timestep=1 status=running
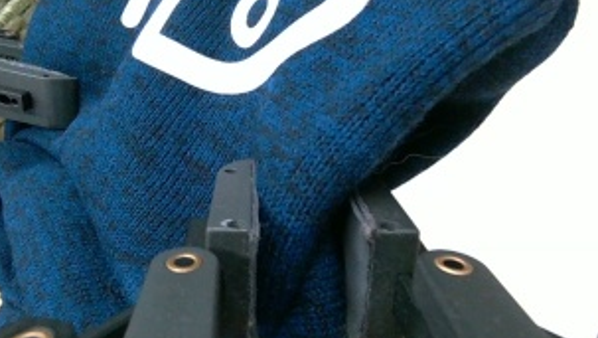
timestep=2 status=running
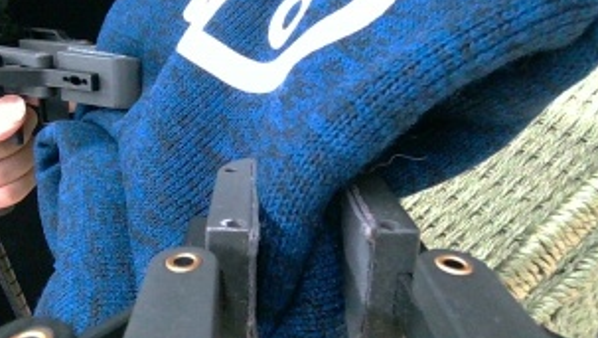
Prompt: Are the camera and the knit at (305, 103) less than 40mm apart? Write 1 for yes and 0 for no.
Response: 0

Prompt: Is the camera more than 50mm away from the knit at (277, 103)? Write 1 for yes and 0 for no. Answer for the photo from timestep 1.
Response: 1

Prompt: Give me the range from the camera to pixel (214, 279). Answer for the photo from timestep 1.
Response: 62mm.

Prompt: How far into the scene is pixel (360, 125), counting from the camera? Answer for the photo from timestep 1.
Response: 82mm.

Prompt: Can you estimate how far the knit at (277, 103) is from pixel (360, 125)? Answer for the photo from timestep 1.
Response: 22mm.

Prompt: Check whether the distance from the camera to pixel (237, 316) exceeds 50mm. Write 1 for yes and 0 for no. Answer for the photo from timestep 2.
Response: 1

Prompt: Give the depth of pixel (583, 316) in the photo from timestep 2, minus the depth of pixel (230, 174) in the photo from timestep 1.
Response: 109mm.

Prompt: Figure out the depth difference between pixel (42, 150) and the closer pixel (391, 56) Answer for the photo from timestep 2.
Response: 110mm.

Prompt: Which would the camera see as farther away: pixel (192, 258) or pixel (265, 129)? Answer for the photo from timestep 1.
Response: Pixel (265, 129).

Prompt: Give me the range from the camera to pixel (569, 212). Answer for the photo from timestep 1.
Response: 196mm.

